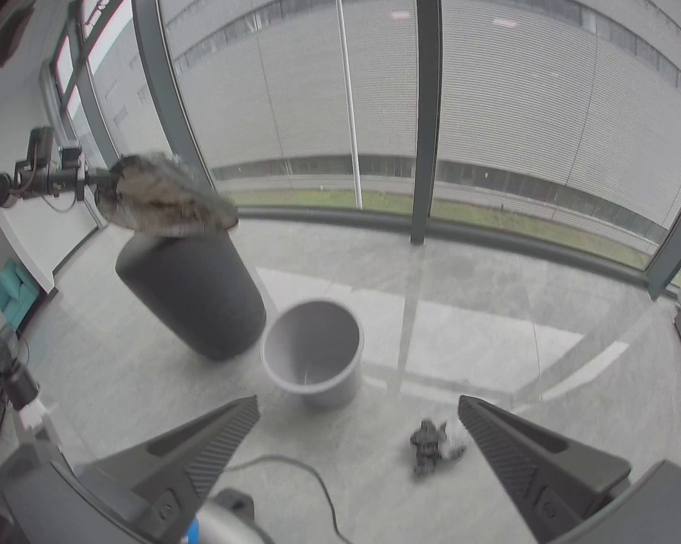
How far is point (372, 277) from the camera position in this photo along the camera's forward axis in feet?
2.929

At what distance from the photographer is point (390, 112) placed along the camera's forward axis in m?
0.806

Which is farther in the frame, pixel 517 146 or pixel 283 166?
pixel 283 166

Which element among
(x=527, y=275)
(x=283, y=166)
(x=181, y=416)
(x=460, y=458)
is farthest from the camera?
(x=283, y=166)

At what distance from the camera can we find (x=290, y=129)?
39.72 inches

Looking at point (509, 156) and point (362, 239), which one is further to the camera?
point (362, 239)

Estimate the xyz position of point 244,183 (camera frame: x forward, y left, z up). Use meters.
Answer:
(1.373, 0.644, 0.593)

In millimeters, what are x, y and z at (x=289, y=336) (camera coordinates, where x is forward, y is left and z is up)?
(545, 132, -162)

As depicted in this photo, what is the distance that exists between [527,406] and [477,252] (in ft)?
2.247

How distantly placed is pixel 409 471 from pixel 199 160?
1951 mm

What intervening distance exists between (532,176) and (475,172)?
252 millimetres

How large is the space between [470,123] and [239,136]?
118.6 cm

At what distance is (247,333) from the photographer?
693mm

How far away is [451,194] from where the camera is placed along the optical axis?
3.075ft

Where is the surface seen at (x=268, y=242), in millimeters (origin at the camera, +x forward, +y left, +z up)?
(1200, 399, 165)

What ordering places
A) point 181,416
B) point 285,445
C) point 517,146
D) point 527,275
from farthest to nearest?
point 527,275 > point 517,146 > point 181,416 > point 285,445

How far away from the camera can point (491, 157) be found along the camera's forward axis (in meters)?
0.740

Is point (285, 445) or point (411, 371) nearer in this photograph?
point (285, 445)

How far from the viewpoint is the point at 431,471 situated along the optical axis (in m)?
0.357

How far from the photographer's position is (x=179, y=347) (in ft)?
2.498

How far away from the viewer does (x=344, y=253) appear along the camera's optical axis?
1032 mm

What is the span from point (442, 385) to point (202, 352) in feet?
2.524

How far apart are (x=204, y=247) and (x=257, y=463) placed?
1.906 ft
